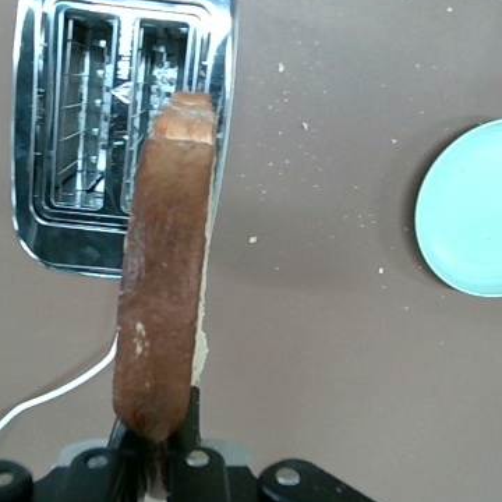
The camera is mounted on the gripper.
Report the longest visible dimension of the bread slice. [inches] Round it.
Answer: 4 in
